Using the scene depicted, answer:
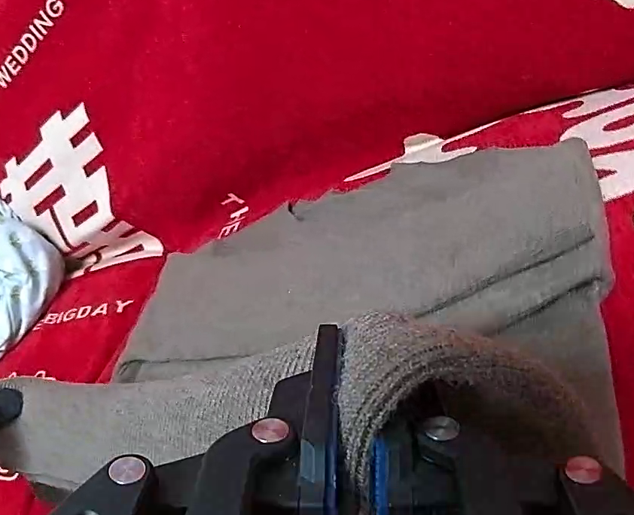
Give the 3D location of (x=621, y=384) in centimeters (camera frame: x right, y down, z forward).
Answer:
(14.3, 6.4, 18.0)

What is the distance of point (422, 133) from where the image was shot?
18.12 inches

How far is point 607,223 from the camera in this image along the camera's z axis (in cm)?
23.6

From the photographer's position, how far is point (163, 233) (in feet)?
2.230

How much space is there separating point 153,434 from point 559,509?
15.3 centimetres

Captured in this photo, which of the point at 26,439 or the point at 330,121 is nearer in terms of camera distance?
the point at 26,439

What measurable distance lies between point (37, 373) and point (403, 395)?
2.080 feet

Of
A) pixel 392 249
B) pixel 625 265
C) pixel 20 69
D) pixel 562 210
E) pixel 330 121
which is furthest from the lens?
pixel 20 69

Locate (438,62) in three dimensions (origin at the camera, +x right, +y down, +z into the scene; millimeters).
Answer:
(110, -179, 387)

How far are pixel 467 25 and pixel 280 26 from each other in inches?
7.26

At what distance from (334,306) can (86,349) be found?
0.399 meters

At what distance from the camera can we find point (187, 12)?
0.462m

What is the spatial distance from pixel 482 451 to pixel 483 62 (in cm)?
38.8

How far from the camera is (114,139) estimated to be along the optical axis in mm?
605

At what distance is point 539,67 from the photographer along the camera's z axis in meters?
0.365

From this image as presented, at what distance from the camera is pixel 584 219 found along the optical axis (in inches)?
9.53

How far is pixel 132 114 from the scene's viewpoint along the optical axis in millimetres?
567

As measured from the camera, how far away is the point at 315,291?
1.173 feet

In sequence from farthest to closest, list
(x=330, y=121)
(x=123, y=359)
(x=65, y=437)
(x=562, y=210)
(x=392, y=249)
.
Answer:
(x=330, y=121) → (x=123, y=359) → (x=392, y=249) → (x=562, y=210) → (x=65, y=437)

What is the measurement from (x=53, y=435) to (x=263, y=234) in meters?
0.313

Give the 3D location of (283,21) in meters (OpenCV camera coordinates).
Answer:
(-0.037, -0.234, 0.419)

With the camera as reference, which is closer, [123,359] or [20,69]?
[123,359]

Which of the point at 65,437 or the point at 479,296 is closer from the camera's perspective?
the point at 65,437
